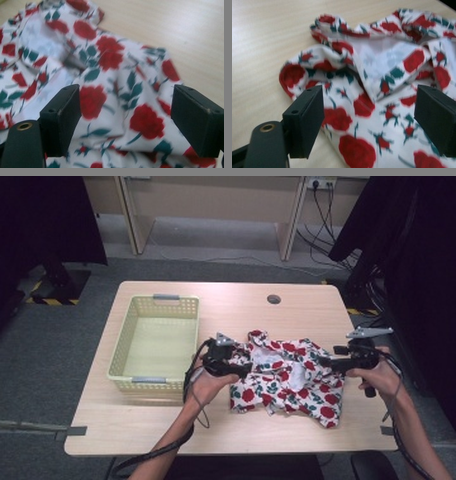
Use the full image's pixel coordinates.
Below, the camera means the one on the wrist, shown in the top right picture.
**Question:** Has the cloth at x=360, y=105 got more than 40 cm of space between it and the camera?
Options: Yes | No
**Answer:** No

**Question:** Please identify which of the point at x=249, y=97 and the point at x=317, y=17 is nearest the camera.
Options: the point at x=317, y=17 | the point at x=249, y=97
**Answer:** the point at x=249, y=97

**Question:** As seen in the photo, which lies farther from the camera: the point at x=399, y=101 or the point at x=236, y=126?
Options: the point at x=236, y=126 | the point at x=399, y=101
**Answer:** the point at x=399, y=101

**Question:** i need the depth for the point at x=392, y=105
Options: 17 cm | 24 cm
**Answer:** 17 cm

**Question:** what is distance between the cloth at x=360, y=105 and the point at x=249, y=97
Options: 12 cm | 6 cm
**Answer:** 12 cm

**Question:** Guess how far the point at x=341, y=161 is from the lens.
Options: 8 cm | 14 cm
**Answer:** 14 cm

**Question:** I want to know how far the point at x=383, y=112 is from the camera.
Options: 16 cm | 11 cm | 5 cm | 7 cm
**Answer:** 16 cm

